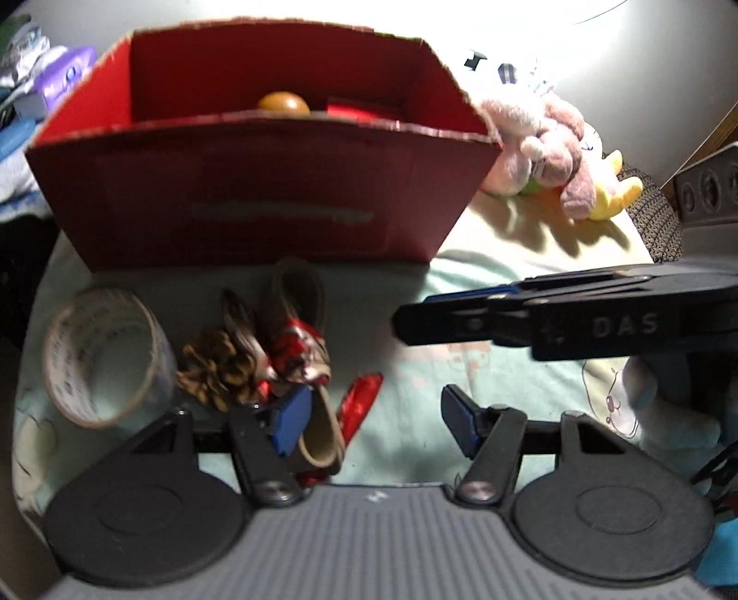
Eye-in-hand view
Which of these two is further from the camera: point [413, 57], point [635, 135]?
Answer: Point [635, 135].
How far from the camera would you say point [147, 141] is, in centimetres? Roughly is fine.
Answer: Approximately 13cm.
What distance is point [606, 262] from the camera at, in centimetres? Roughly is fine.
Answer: Approximately 38cm.
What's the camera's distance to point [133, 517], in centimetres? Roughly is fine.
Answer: Approximately 4cm.
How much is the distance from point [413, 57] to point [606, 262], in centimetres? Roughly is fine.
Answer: Approximately 35cm.
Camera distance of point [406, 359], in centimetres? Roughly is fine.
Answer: Approximately 25cm.
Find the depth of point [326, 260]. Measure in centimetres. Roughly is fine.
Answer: Approximately 27cm.
